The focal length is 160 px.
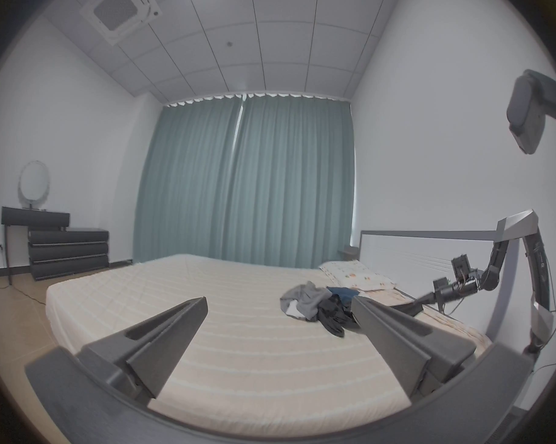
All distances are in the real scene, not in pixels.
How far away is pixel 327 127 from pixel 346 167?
65.9 centimetres

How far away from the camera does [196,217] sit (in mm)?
2014

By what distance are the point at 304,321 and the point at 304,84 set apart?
276.9 cm

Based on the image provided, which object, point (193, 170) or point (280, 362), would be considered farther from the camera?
point (193, 170)

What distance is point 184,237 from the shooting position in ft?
6.59

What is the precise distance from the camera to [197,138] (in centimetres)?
207.8

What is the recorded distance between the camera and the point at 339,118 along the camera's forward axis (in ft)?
6.62

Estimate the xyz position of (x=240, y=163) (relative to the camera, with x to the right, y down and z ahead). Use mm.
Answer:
(-509, -796, 2027)

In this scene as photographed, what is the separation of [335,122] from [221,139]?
5.574 feet

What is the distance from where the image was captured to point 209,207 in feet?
6.60

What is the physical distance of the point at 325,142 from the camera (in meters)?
2.00

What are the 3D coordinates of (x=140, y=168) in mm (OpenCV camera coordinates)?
(-2299, -892, 2023)

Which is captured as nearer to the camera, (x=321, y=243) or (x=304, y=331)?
(x=304, y=331)

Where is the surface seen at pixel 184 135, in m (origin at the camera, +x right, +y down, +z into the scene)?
(-1.501, -1.395, 2.094)

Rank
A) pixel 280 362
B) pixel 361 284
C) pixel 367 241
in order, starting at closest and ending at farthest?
pixel 280 362, pixel 361 284, pixel 367 241

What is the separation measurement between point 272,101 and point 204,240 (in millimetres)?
2290

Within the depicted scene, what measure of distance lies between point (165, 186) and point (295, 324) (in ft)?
8.23

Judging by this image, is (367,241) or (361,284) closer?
(361,284)

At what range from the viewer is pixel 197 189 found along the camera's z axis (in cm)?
203.5

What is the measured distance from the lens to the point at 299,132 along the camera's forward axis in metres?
2.02

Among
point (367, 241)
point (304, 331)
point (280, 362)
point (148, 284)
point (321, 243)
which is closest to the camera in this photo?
point (280, 362)

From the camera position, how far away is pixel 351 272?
114.7cm

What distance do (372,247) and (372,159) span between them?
0.95 meters
